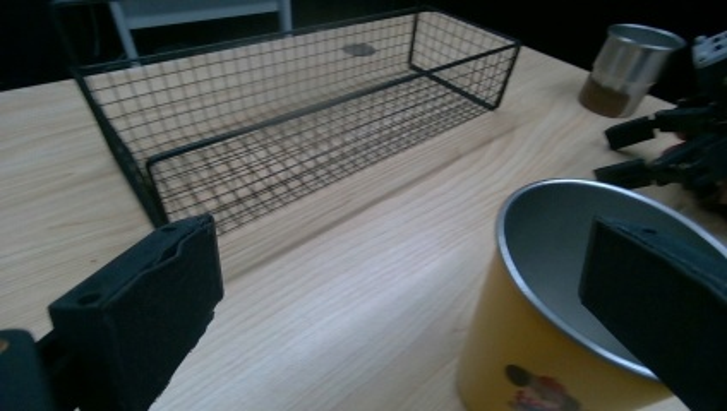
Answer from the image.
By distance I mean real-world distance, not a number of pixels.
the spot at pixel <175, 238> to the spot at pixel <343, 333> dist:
6.5 in
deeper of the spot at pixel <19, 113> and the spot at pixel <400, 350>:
The spot at pixel <19, 113>
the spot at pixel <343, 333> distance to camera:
8.7 in
